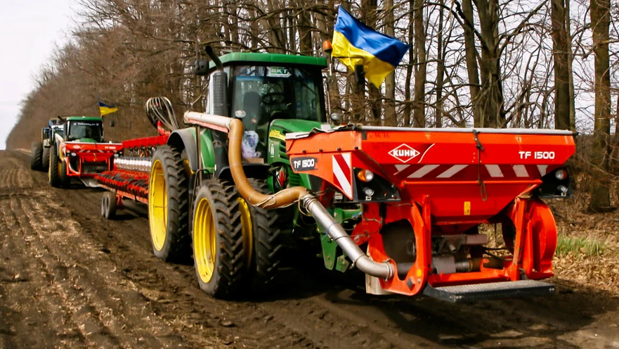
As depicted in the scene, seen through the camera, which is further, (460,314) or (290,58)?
(290,58)

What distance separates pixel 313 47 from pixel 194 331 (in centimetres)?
1403

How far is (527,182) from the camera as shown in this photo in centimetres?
509

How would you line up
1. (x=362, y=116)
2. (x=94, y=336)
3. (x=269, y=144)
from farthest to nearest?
(x=362, y=116)
(x=269, y=144)
(x=94, y=336)

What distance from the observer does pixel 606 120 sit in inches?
353

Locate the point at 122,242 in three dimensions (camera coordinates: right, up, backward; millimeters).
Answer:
(-2894, -1050, -9680)

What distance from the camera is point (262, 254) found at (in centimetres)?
602

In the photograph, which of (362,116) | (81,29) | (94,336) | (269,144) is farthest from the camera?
(81,29)

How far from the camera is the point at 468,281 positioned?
15.9 feet

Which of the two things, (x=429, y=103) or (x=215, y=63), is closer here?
(x=215, y=63)

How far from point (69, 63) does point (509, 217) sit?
48918mm

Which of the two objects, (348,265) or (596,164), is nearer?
(348,265)

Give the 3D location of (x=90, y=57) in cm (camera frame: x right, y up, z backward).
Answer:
(-1069, 573, -3056)

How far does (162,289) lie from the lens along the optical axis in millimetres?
6822

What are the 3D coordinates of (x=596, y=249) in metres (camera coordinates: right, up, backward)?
(3.70, -0.96, -8.07)

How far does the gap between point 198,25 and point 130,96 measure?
11.3m

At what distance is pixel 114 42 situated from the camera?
77.9 ft

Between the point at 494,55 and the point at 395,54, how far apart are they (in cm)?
475

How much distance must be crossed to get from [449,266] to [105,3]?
2395cm

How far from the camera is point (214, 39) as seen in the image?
52.9ft

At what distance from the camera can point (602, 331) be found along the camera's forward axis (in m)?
5.41

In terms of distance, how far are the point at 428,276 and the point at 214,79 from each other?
3.50 metres

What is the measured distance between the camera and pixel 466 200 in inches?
196
